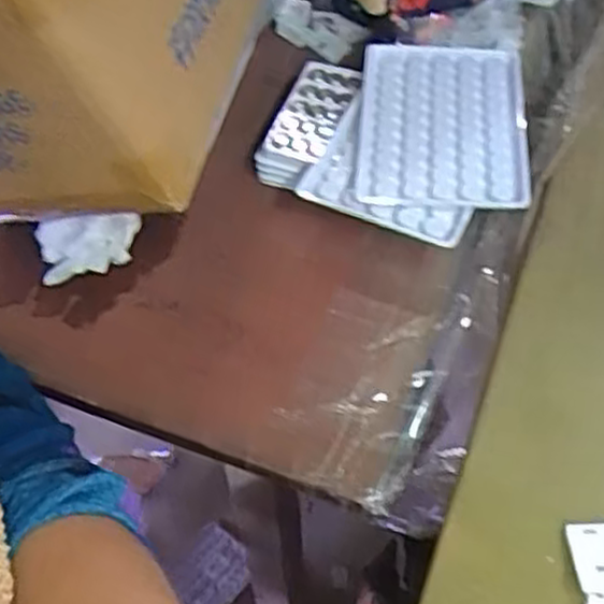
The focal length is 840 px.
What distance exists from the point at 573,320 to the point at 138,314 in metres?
0.224

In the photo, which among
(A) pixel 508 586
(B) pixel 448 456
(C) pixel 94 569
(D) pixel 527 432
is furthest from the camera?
(B) pixel 448 456

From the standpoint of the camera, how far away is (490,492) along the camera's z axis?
0.349 meters

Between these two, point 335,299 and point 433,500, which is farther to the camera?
point 335,299

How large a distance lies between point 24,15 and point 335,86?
235mm

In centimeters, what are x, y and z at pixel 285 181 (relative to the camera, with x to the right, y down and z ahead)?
(-1.0, -7.2, 49.9)

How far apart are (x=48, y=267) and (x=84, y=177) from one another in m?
0.096

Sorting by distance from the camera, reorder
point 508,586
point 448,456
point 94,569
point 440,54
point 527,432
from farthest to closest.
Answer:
point 440,54
point 448,456
point 527,432
point 508,586
point 94,569

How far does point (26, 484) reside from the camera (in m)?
0.331

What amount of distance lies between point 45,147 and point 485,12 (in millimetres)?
332

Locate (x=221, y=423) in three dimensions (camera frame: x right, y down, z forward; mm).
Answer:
(-39, 60, 418)

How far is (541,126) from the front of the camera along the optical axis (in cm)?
48.6

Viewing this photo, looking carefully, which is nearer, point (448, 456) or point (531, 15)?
point (448, 456)

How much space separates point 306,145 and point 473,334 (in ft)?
0.497

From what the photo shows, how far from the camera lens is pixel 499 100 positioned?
0.491 m

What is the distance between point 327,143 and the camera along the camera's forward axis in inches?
19.52

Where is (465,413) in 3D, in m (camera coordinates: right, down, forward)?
(0.080, 0.054, 0.409)

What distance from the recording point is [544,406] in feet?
1.204

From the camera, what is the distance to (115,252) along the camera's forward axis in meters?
0.467

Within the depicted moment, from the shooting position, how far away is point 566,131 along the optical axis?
46.2 cm

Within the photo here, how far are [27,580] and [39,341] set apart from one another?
17.5 cm

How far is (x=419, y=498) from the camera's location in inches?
15.48
